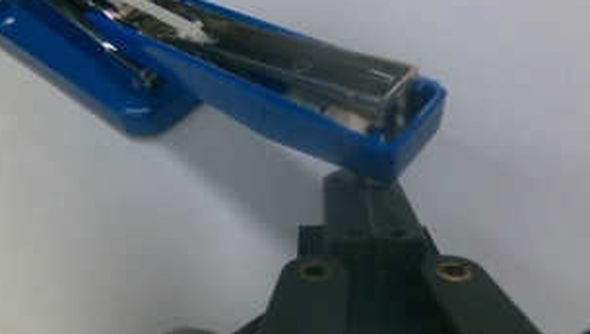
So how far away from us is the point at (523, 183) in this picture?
14.2 cm.
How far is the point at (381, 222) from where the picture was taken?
8.1 cm.
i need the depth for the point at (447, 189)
14.1 cm.
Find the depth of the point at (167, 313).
11.7 cm.
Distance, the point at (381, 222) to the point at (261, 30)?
5.3 cm.
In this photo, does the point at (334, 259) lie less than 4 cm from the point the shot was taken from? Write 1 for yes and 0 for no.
0
